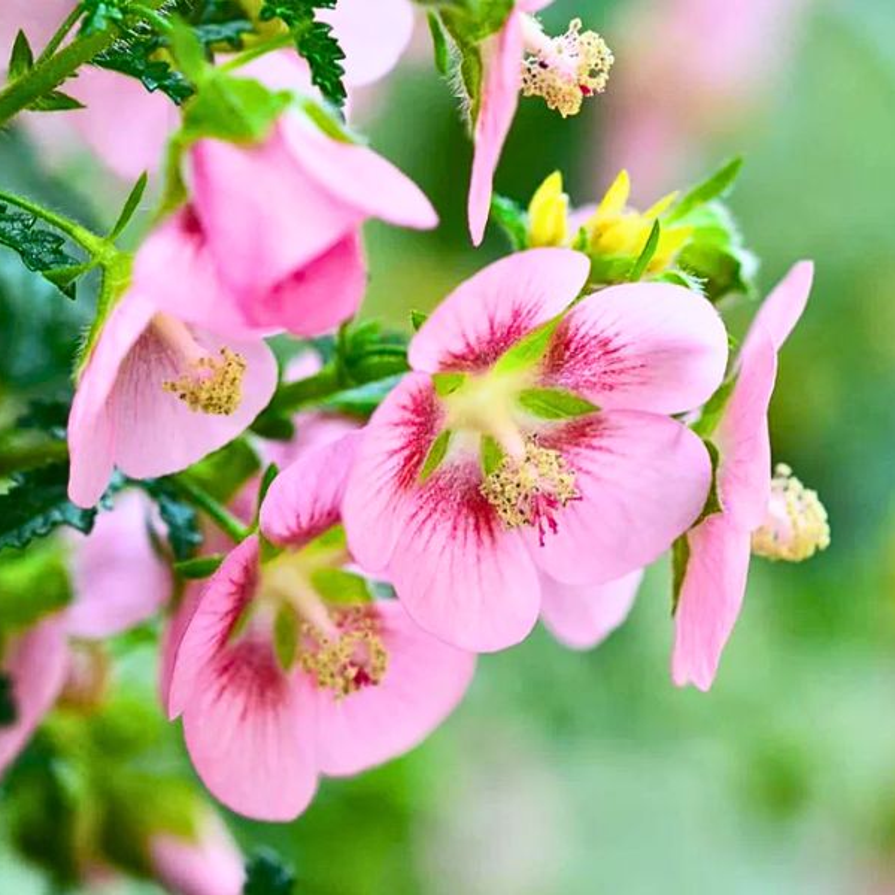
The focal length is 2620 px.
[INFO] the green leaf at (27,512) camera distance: 0.227m.
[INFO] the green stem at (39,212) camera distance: 0.211m.
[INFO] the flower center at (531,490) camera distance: 0.226m.
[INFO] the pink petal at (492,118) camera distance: 0.205m.
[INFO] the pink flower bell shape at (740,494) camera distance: 0.220m.
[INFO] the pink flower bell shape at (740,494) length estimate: 0.037m.
